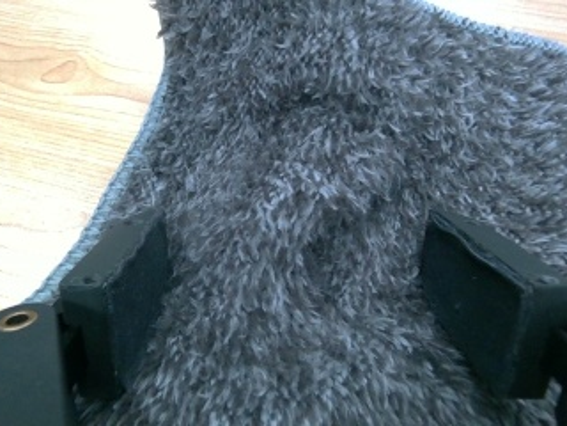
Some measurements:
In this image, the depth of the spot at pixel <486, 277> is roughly 7.2 centimeters.
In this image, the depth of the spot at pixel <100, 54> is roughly 15.9 centimeters.
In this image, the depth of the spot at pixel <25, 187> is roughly 12.3 centimeters.
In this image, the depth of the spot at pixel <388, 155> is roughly 9.3 centimeters.
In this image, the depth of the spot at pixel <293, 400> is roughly 7.5 centimeters.
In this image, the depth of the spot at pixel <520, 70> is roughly 9.8 centimeters.
